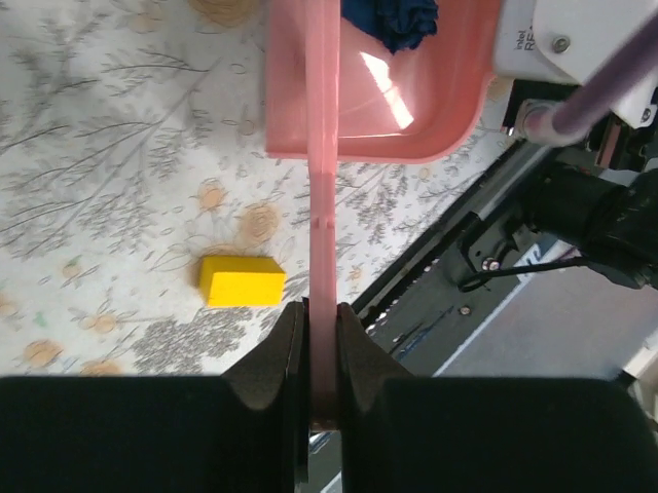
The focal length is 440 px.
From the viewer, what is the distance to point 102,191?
246 mm

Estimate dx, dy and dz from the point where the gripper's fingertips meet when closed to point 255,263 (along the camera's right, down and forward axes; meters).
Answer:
(-0.047, -0.009, 0.149)

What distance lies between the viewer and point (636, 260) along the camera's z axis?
31.7cm

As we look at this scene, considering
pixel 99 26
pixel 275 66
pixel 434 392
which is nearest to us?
pixel 434 392

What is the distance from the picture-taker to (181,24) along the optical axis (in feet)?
0.759

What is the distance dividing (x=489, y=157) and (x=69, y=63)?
0.311 metres

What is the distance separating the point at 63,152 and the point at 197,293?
11.8cm

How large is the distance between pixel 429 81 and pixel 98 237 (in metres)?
0.220

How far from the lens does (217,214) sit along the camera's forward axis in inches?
11.15

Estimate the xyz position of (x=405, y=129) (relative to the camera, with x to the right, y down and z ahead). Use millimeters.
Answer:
(49, -74, 282)

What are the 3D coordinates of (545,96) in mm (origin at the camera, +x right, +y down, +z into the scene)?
(72, -50, 146)

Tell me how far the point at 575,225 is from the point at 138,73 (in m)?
0.351

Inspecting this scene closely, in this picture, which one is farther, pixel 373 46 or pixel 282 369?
pixel 373 46

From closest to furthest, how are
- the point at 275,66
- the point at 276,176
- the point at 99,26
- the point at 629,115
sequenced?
the point at 629,115 < the point at 99,26 < the point at 275,66 < the point at 276,176

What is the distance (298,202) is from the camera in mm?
308

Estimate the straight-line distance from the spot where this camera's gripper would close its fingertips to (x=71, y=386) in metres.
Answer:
0.117

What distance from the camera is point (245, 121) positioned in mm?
268

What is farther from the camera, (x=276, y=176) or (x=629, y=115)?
(x=276, y=176)

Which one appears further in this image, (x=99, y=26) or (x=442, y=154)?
(x=442, y=154)

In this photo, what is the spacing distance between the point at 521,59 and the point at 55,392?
155 millimetres

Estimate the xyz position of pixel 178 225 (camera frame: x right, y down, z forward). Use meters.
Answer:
(-0.093, -0.013, 0.274)

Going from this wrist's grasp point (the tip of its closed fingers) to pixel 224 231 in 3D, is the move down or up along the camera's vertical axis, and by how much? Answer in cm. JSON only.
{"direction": "up", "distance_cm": 3.0}

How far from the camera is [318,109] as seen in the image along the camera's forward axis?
111 mm

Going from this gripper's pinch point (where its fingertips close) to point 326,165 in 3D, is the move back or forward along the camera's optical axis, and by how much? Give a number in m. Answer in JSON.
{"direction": "back", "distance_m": 0.036}

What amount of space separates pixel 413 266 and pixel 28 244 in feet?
0.945

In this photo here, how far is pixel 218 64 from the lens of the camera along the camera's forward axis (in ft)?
0.813

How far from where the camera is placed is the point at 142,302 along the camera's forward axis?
28.3cm
